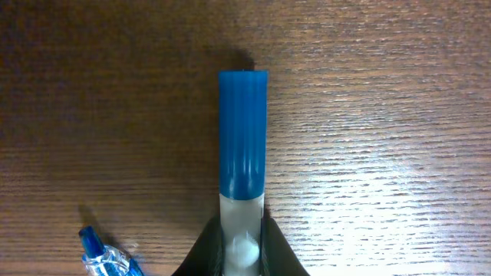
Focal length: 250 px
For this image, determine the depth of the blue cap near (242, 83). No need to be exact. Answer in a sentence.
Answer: The blue cap near (242, 83) has a depth from the camera of 3 inches.
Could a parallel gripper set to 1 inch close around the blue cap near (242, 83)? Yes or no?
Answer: Yes
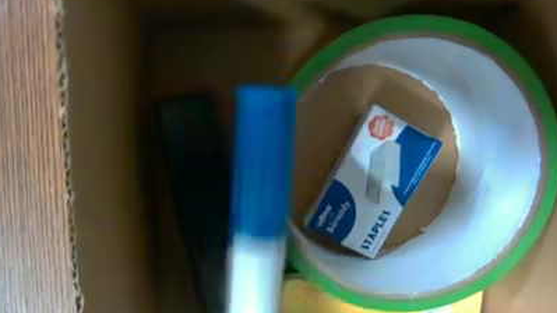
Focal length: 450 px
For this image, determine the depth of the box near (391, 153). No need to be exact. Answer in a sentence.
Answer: The box near (391, 153) has a depth from the camera of 7 inches.
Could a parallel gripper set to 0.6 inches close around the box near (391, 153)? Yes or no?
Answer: No
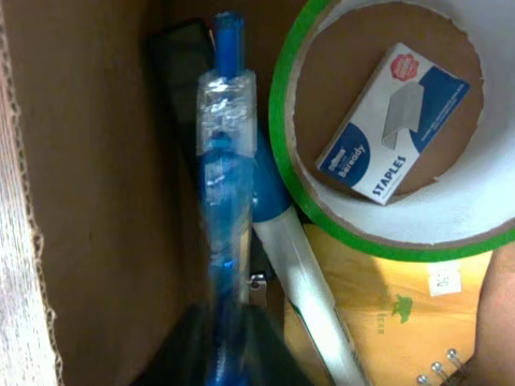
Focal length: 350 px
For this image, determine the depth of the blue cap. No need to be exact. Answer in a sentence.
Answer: The blue cap has a depth from the camera of 3 inches.
